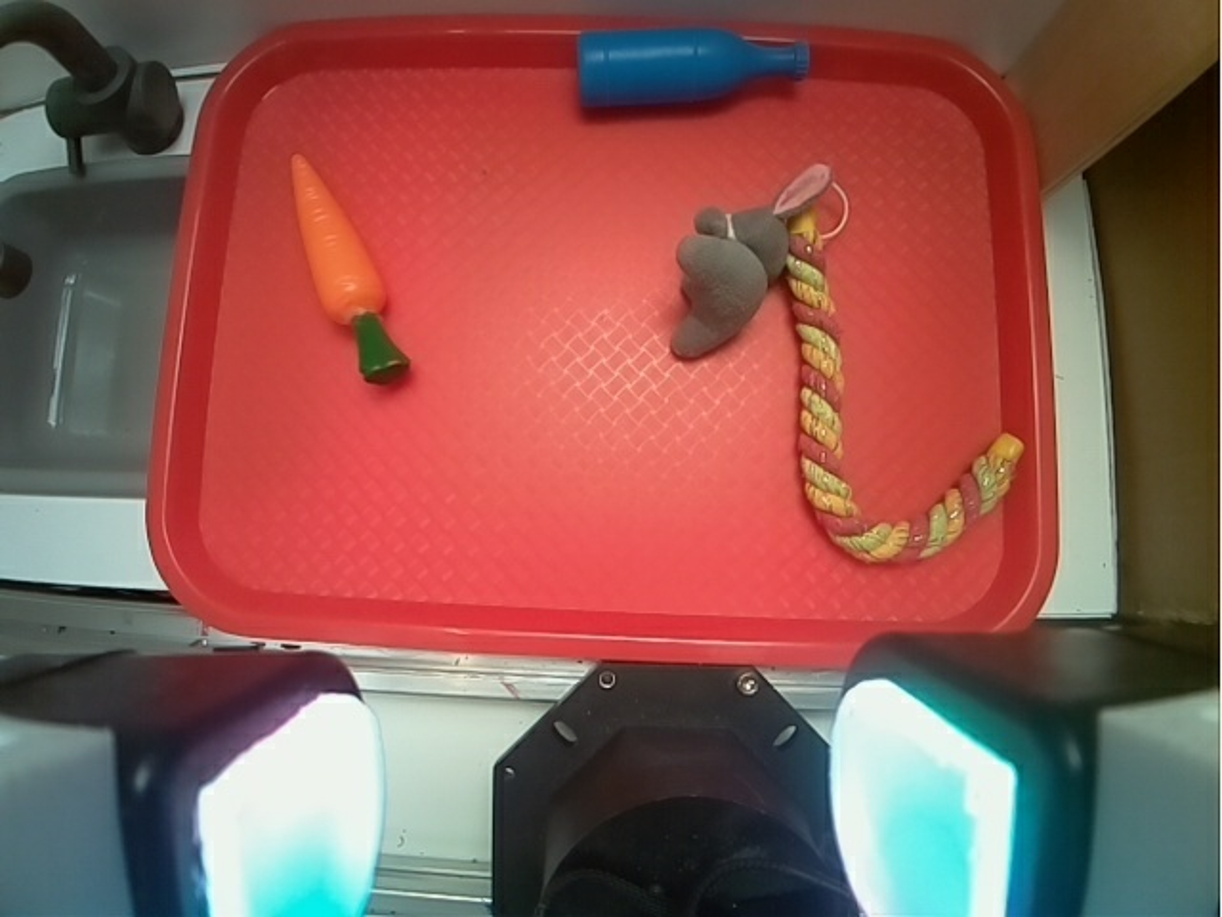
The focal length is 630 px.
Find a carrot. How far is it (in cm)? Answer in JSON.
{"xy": [338, 262], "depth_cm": 29.6}
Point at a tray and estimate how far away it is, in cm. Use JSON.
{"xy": [571, 553], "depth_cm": 29.6}
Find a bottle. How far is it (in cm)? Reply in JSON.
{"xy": [684, 67], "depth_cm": 29.4}
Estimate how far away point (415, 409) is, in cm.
30.5
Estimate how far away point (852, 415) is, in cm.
29.6
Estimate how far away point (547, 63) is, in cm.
31.5
